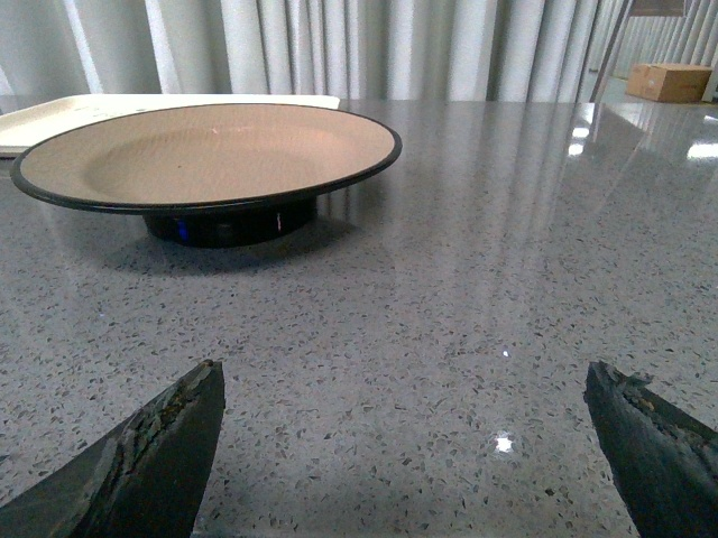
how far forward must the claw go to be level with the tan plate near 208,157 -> The tan plate near 208,157 is 25.1 cm ahead.
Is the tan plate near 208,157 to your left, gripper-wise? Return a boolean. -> True
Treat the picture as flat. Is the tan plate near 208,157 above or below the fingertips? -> In the picture, the tan plate near 208,157 is above the fingertips.
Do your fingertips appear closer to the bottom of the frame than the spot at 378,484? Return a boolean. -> False.
